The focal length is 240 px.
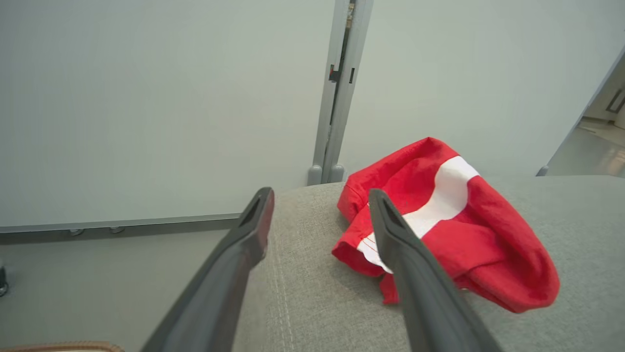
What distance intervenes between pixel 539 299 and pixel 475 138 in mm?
735

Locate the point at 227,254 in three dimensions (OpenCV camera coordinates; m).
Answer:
(-0.027, 0.025, 0.075)

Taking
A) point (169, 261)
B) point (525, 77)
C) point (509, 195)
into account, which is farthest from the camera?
point (525, 77)

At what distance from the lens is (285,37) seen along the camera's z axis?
0.488 m

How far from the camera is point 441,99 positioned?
25.77 inches

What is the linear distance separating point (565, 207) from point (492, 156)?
1.638ft

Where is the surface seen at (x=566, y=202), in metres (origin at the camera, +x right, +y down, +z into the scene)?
(0.453, 0.050, 0.405)

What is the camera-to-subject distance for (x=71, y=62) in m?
0.414

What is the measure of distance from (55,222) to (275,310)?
2.256ft

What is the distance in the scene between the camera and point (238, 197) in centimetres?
66.4

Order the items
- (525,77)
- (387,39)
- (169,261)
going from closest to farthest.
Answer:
1. (387,39)
2. (169,261)
3. (525,77)

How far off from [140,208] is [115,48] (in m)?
0.377

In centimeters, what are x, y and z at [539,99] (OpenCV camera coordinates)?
(72.9, -24.2, 73.6)

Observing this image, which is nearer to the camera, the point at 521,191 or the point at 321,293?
the point at 321,293

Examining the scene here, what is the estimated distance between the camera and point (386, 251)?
0.279 ft

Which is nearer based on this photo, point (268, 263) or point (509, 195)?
point (268, 263)

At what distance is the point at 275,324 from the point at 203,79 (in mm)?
470

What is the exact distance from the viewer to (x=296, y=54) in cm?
51.1

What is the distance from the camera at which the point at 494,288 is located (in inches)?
6.71

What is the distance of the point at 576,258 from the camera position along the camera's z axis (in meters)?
0.278

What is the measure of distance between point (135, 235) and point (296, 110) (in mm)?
580

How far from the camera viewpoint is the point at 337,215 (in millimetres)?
323
